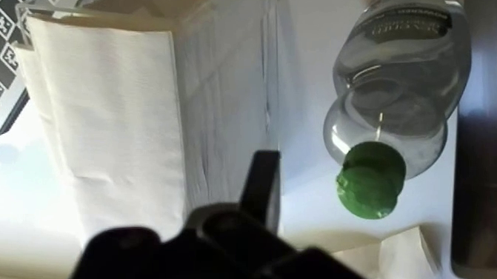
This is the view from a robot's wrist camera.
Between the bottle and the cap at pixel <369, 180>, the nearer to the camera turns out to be the cap.
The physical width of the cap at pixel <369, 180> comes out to one inch.
